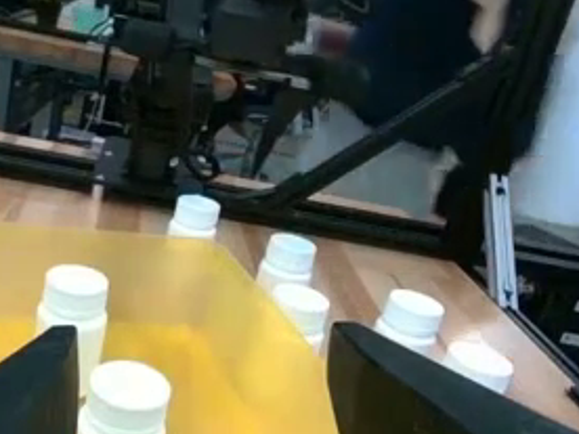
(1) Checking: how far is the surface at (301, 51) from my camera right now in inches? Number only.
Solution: 20
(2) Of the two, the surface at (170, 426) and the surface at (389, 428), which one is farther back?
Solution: surface at (170, 426)
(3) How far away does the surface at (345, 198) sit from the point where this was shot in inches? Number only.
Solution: 34
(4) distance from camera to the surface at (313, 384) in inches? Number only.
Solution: 15
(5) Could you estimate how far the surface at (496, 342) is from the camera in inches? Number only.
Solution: 25
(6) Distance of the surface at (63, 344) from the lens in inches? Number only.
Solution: 4
